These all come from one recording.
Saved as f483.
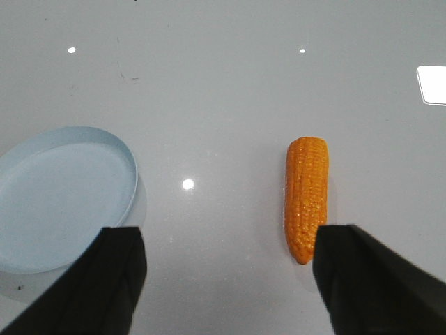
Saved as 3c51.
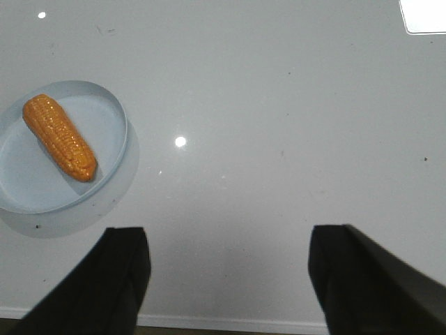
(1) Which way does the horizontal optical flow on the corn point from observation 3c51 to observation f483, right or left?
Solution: Right
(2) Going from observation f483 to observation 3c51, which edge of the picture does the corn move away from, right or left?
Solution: Right
